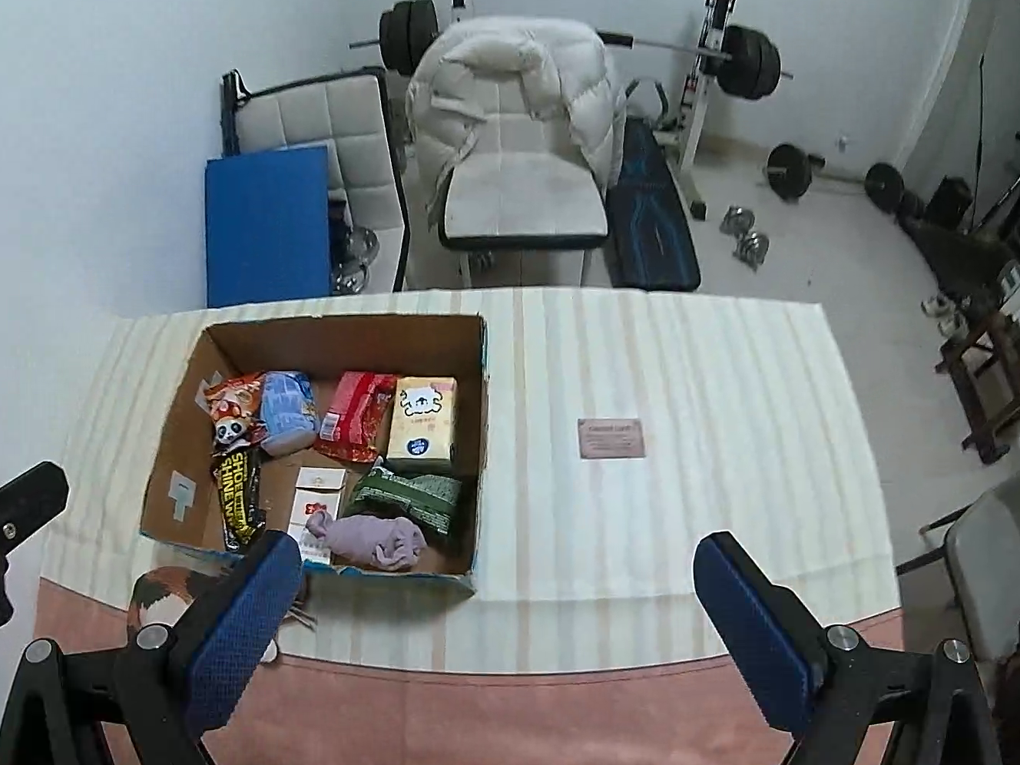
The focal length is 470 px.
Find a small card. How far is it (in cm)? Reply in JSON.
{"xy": [613, 439], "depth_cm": 52.5}
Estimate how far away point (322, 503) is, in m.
0.48
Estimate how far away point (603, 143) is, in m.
1.20
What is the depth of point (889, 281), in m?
1.66
